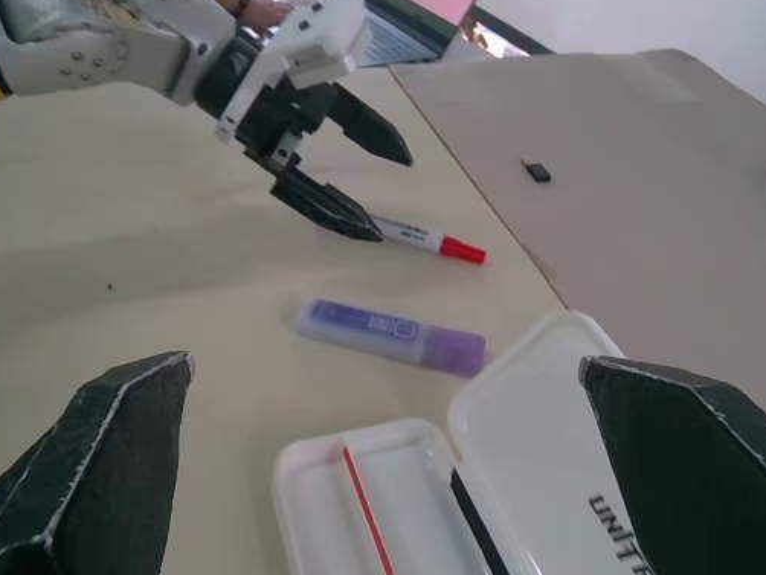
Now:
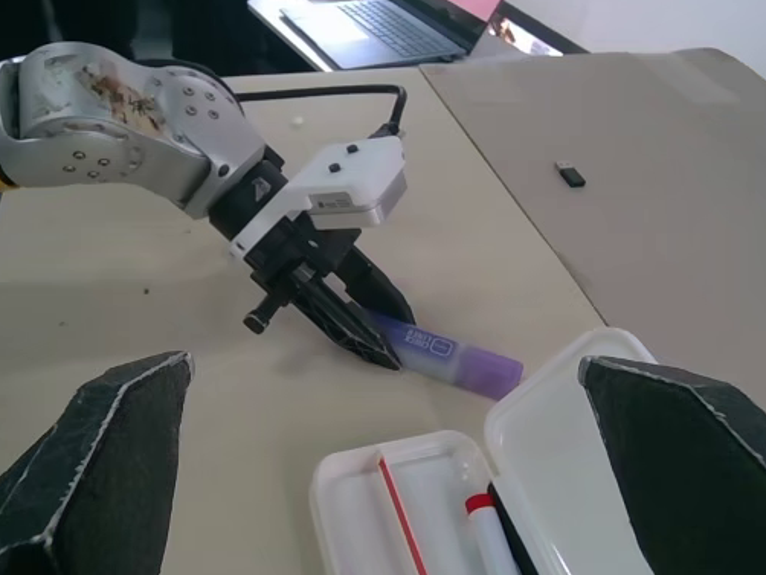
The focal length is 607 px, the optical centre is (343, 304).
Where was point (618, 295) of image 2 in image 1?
[583, 285]
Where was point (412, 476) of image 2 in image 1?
[376, 466]
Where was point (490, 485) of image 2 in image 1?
[454, 473]
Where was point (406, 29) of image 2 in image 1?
[379, 34]
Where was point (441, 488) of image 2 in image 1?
[406, 478]
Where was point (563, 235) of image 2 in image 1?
[529, 228]
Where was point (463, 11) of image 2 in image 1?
[434, 15]
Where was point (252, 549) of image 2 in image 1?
[213, 541]
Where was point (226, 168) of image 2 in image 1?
moved
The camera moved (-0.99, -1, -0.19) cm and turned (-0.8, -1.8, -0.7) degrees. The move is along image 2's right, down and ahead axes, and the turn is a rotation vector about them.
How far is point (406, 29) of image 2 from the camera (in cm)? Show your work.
In image 1: (379, 34)
Lens distortion: small
With the camera's turn undone = (379, 34) rotated by (0.8, 1.8, 0.7) degrees = (402, 24)
Parallax in y = 24 - 29 = -5 px, too small to triangulate
Estimated depth: about 113.9 cm
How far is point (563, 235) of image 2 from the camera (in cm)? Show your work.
In image 1: (529, 228)
Lens distortion: small
With the camera's turn undone = (529, 228) rotated by (0.8, 1.8, 0.7) degrees = (551, 221)
Parallax in y = 221 - 235 = -14 px
Pixels from centre = 221 - 304 = -83 px
Depth = (focal length * move down - pixels from centre * move ahead) / parallax = (607 * (-1) - (-83) * (-0.19)) / (-14) = (-607 - 15.77) / (-14) = -622.77 / (-14) = 44.5 cm
